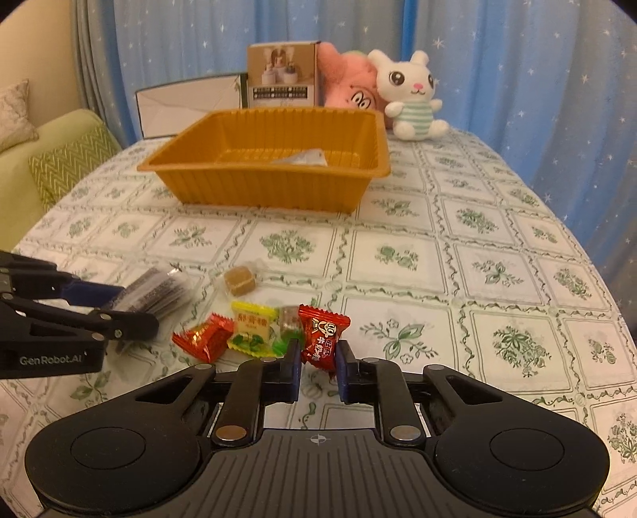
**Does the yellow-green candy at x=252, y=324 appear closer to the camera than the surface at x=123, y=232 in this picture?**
yes

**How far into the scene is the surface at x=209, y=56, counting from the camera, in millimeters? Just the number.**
747

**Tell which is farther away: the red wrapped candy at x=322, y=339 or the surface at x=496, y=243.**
surface at x=496, y=243

